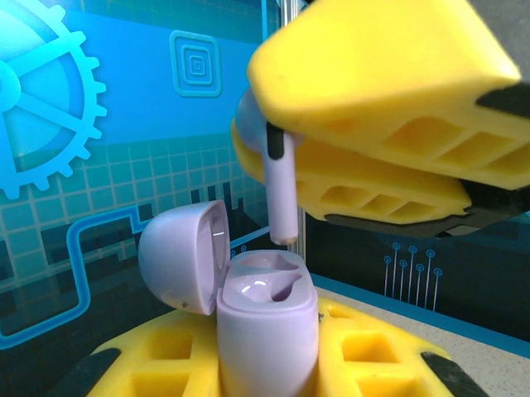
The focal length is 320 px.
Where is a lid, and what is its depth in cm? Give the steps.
Location: (185, 243)
Endpoints: (184, 206), (184, 309)
Size in the image = 309 - 206 = 103 px
Real size ≈ 2.1 cm
Distance from the camera = focal length × real size / size in the image = 320 × 2.1 / 103 = 6.5 cm
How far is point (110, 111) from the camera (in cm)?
50.8
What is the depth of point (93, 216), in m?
0.507
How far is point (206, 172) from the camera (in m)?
0.667
